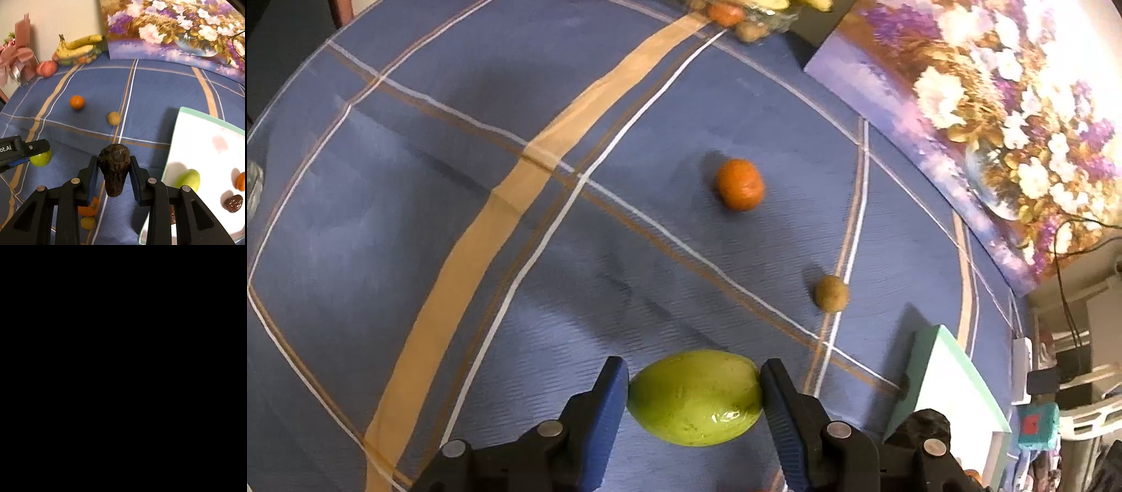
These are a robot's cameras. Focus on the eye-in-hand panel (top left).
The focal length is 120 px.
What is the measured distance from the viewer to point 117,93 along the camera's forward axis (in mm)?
264

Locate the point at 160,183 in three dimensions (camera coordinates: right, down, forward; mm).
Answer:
(29, 43, 72)

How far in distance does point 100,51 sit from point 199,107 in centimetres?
39.5

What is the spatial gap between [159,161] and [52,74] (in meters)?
0.48

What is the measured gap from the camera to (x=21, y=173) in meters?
0.17

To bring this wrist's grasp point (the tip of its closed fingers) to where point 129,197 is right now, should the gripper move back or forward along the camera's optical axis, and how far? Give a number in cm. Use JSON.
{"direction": "forward", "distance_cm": 2.0}

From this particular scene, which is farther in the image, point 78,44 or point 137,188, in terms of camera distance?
point 78,44

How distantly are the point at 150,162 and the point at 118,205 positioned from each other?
84 millimetres

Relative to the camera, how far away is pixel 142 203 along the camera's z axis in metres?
0.06

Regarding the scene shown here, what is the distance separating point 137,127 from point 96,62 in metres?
0.31

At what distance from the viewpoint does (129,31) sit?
28.5cm

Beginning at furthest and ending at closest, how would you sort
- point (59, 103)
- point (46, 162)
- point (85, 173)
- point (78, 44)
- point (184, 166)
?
point (78, 44) > point (59, 103) > point (184, 166) > point (46, 162) > point (85, 173)

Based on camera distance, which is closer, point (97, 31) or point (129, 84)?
point (129, 84)

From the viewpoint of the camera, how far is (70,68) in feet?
1.26

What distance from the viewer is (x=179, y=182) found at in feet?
0.40

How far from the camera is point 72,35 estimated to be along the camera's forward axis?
13.87 inches

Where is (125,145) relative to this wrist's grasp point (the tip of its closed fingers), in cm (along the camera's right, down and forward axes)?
(1.6, -0.6, 6.9)

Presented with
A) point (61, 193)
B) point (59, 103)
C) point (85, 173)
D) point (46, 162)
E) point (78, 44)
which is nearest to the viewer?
point (61, 193)

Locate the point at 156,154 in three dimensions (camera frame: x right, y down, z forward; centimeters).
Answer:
(5.7, 5.1, 18.0)

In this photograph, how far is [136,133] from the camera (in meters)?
0.20

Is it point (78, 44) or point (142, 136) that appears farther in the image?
point (78, 44)

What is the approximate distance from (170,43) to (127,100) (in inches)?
10.02

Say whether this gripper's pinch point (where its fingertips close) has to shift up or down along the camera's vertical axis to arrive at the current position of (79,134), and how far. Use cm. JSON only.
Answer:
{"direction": "up", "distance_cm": 2.1}

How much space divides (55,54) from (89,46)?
0.18 meters

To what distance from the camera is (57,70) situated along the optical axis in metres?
0.40

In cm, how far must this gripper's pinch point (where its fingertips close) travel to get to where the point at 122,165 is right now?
3.4

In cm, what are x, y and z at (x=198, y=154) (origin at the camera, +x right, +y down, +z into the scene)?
(13.5, 5.2, 16.6)
